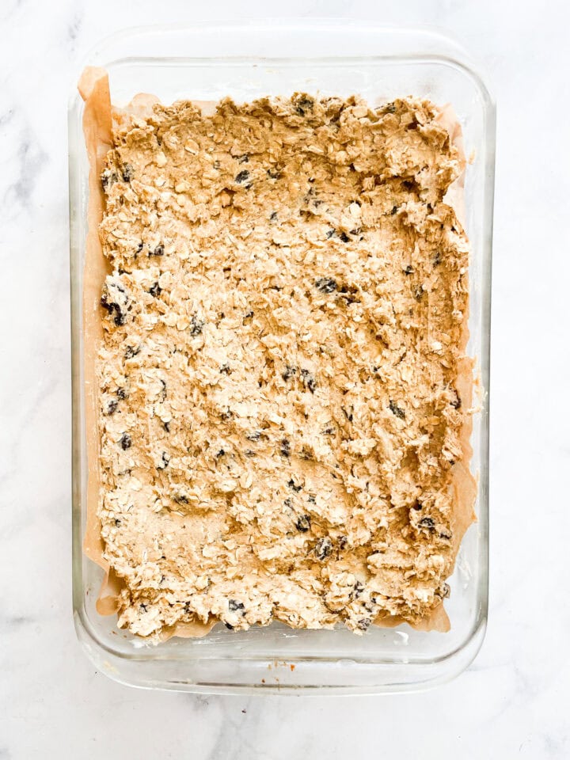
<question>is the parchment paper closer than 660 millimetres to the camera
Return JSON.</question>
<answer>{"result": true}</answer>
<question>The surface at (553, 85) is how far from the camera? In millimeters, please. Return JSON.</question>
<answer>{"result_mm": 572}</answer>
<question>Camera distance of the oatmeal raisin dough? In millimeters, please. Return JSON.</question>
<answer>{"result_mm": 529}</answer>
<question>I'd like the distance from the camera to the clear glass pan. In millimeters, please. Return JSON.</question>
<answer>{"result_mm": 523}</answer>
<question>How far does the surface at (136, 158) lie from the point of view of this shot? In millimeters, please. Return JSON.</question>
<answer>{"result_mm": 520}</answer>
